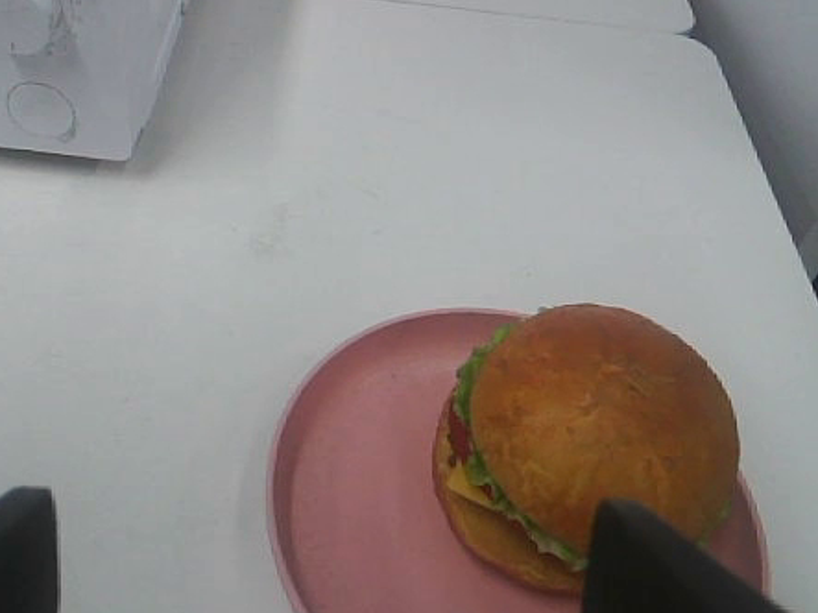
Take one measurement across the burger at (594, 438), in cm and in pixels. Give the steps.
True span ≈ 11.3 cm
Opposite edges: (442, 502), (721, 385)
Apparent span = √((721 - 442)² + (502 - 385)²) = 303 px
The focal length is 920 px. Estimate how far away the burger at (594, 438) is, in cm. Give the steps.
Distance = focal length · true span / apparent span = 920 · 11.3 / 303 = 34.3 cm
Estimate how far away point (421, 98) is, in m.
0.604
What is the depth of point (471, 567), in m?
0.373
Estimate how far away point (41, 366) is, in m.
0.435
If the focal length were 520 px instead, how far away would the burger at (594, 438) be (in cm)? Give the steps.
Distance = focal length · true span / apparent span = 520 · 11.3 / 303 = 19.4 cm
